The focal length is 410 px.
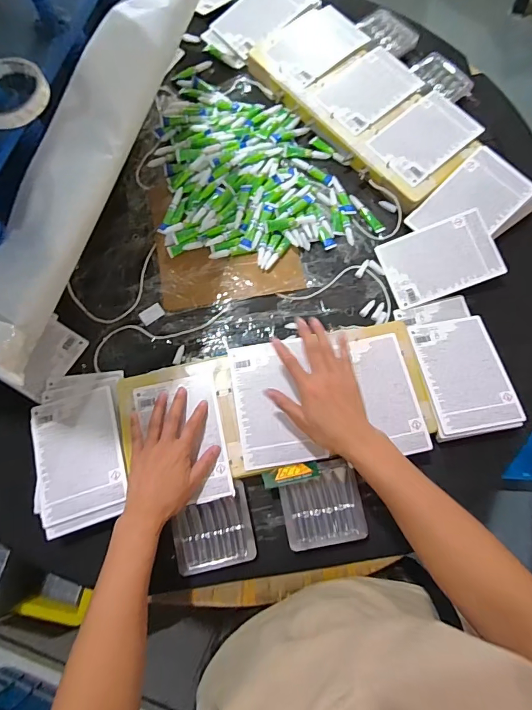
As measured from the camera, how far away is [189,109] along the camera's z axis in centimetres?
73.4

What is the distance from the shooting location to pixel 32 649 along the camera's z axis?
72.2cm

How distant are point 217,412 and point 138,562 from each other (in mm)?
204

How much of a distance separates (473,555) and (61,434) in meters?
0.526

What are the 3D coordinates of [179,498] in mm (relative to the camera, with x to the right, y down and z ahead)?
(-105, 175, 495)

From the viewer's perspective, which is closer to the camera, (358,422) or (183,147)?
(358,422)

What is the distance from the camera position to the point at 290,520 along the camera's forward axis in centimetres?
53.8

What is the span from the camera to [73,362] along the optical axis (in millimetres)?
627

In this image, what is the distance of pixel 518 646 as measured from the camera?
334mm

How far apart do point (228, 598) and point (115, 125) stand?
2.134 ft

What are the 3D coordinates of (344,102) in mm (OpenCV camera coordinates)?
(135, -436, 702)

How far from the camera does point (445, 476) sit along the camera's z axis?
0.582 m

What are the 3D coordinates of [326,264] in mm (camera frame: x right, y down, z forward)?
(100, -150, 670)

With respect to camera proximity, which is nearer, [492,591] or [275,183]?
[492,591]

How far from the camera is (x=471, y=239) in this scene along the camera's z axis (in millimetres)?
638

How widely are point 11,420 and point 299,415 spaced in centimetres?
41.8

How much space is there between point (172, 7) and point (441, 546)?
2.618 ft

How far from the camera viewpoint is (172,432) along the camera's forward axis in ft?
1.738

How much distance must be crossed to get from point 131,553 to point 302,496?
22.6cm

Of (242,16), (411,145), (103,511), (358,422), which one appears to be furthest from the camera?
(242,16)

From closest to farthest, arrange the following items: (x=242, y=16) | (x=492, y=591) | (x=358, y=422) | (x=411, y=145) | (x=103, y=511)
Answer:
(x=492, y=591) < (x=358, y=422) < (x=103, y=511) < (x=411, y=145) < (x=242, y=16)

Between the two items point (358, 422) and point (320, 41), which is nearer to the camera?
point (358, 422)

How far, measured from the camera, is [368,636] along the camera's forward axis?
33.9cm
